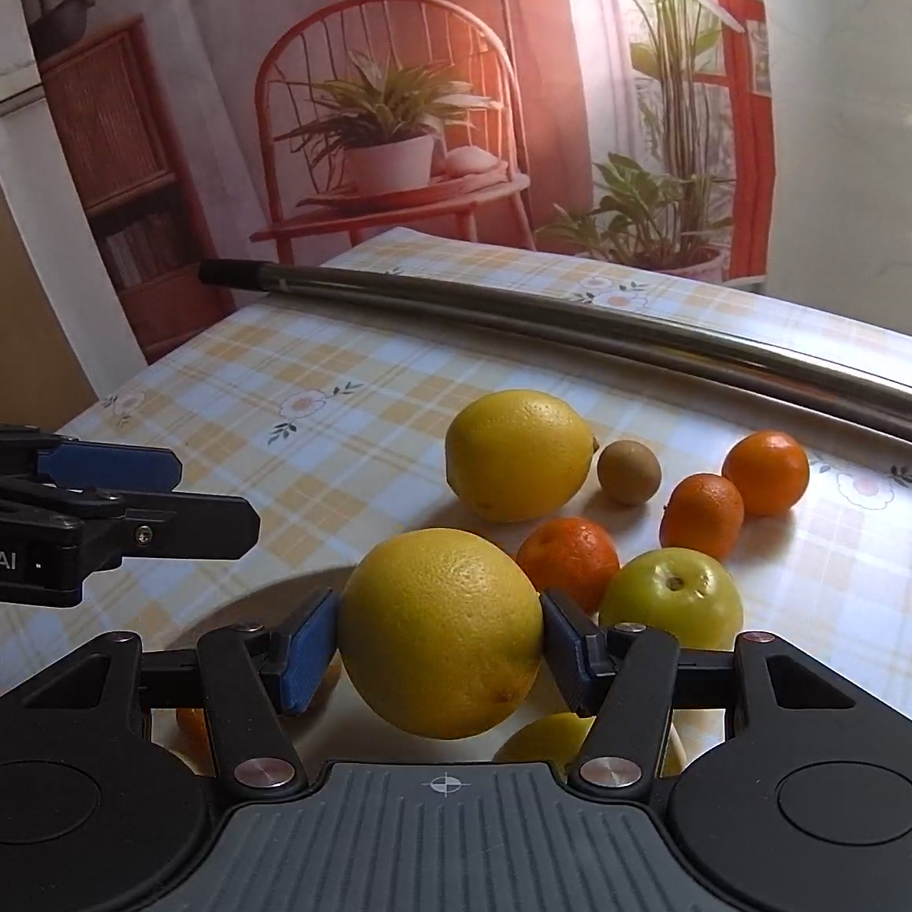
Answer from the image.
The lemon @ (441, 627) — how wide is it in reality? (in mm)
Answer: 44
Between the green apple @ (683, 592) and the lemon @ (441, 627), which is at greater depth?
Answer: green apple
